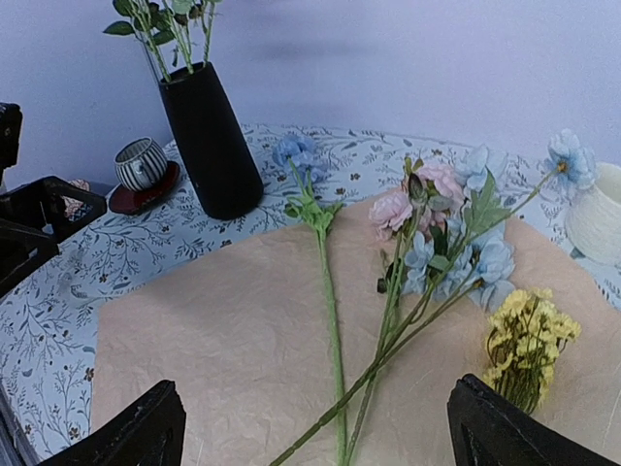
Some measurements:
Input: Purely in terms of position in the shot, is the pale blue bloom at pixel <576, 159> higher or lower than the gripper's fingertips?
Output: The pale blue bloom at pixel <576, 159> is higher in the shot.
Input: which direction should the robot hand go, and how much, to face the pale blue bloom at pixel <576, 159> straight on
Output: To aim the arm at the pale blue bloom at pixel <576, 159>, jog it 253 mm to the right and 47 mm up.
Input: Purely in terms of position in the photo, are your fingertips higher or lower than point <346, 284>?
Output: The fingertips are lower in the photo.
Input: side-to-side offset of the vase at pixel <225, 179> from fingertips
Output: To line the gripper up with the vase at pixel <225, 179>, it needs to move 113 mm to the left.
